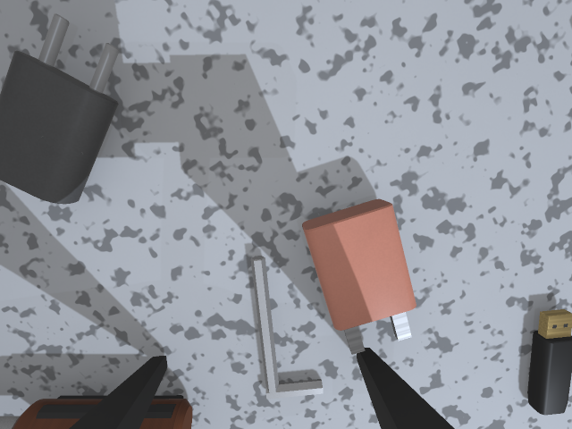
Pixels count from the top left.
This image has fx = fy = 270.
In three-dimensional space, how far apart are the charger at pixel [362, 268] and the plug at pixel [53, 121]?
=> About 0.125 m.
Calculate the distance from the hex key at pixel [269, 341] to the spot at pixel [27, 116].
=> About 0.129 m.
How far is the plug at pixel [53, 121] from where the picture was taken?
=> About 0.095 m.
